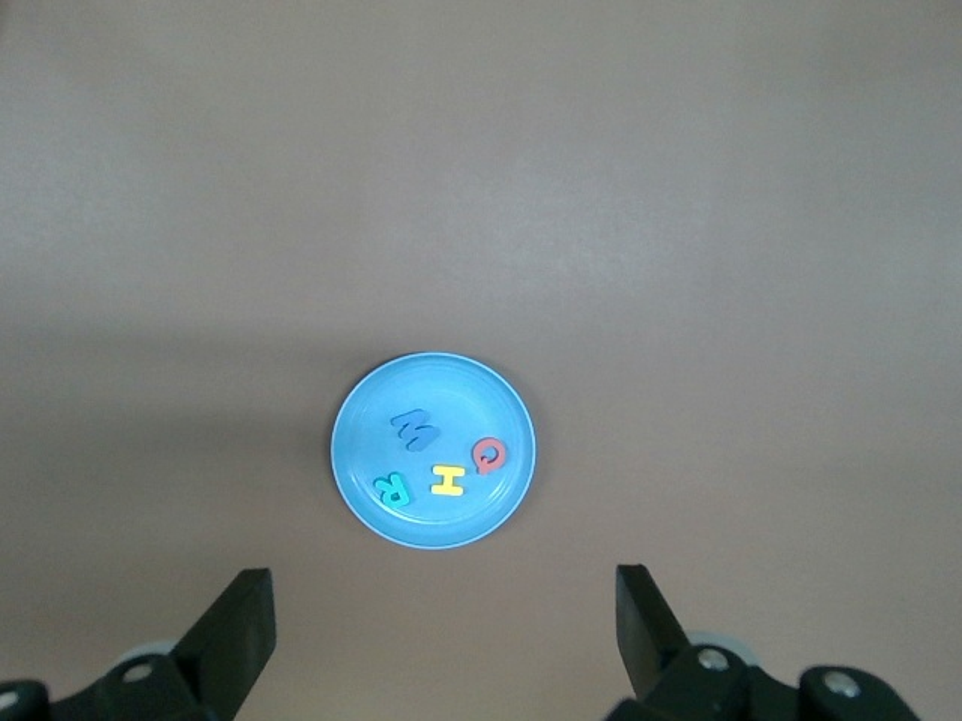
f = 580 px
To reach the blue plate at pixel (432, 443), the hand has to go left.
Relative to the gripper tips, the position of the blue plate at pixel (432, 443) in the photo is higher.
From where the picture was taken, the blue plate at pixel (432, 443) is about 0.579 meters away.
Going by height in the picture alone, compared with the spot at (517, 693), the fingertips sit higher.
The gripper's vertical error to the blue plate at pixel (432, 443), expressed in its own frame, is 0.069 meters down.
